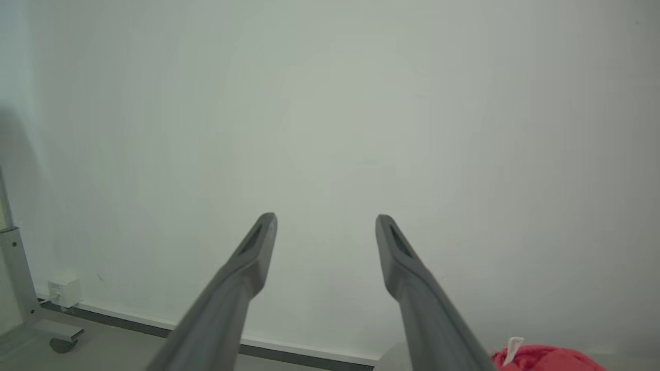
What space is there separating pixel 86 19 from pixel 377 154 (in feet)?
2.65

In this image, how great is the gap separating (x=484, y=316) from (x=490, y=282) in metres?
0.10

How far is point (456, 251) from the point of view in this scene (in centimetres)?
58.8

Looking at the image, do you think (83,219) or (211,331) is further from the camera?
(83,219)

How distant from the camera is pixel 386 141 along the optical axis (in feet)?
1.82

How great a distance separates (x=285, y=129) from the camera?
0.59m

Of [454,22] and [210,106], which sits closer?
[454,22]

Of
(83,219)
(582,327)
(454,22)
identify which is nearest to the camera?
(454,22)

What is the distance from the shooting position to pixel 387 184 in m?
0.58

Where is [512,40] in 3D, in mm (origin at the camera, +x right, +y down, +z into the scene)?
(359, -321, 466)

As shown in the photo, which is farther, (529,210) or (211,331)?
(529,210)

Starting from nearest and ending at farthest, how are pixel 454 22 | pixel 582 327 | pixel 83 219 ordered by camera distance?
1. pixel 454 22
2. pixel 582 327
3. pixel 83 219

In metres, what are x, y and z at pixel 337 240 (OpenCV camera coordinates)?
(0.023, 0.088, 0.631)

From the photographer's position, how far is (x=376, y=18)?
1.637ft

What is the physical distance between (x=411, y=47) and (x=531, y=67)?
0.24 m

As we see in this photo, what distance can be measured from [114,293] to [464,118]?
1122mm

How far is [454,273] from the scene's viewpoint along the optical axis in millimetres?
602

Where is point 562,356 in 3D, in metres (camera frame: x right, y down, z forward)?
(0.241, 0.155, 0.242)

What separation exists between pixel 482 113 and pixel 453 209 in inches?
8.31

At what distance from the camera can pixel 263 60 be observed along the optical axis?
1.823 feet

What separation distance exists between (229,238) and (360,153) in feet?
1.35

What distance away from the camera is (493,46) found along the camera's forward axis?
47.5 cm

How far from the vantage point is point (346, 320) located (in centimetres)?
68.4
